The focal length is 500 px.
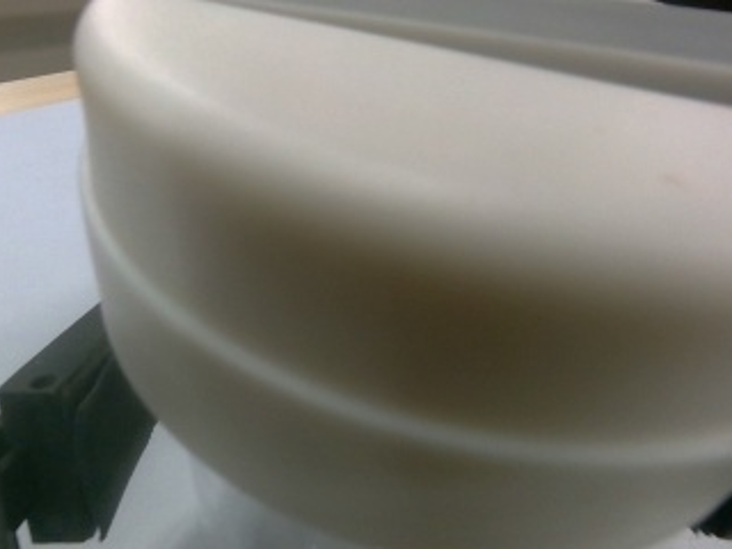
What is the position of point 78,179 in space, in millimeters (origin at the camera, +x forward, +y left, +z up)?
(219, 133, 44)

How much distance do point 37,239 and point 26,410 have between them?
158 millimetres

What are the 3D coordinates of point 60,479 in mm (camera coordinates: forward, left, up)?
(60, 39, -26)

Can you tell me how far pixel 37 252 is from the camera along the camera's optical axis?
0.180 meters

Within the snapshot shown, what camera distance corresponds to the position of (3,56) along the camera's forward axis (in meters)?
1.155

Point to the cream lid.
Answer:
(460, 261)

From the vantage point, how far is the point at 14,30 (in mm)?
1148

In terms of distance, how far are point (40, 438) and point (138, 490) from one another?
0.073 m

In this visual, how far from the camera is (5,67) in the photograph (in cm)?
117.0

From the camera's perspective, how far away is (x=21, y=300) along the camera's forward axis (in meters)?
0.162

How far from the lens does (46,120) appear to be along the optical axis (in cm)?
25.6

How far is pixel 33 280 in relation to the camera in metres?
0.169

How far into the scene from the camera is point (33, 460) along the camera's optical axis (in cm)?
5.9
